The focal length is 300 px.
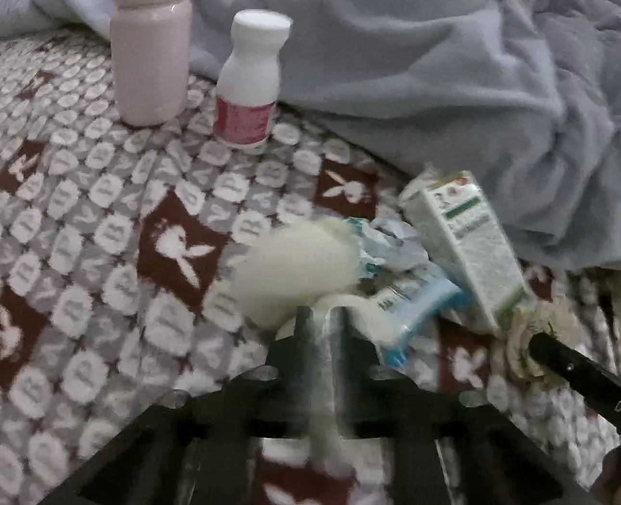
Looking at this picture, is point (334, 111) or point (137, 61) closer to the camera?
point (137, 61)

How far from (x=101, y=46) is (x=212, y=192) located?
0.339m

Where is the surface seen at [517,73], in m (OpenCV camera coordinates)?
(0.151, -0.130, 0.148)

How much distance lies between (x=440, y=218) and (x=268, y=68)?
154 millimetres

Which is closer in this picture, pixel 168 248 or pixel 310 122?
pixel 168 248

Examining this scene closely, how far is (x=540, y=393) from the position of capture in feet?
0.550

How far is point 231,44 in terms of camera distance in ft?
0.792

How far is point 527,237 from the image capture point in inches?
8.59

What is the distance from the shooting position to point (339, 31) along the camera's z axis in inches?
7.20

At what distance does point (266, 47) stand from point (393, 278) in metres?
0.168

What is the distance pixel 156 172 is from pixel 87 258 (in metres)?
0.071

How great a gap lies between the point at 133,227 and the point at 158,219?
2.7 cm

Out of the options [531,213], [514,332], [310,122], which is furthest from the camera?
[310,122]

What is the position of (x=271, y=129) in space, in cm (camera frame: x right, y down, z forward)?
(-3.6, -11.1, 25.3)

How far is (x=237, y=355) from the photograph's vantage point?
14.4 centimetres

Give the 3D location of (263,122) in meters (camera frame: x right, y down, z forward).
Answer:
(-0.037, -0.100, 0.214)

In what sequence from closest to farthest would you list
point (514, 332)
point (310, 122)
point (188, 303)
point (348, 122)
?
1. point (188, 303)
2. point (514, 332)
3. point (348, 122)
4. point (310, 122)

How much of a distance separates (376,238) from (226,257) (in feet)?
0.295

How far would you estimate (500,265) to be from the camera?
0.172 meters

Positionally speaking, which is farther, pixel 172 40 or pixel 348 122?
pixel 348 122

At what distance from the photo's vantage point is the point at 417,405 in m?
0.066

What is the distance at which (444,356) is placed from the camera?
169 mm

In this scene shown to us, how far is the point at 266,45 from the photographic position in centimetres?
15.8
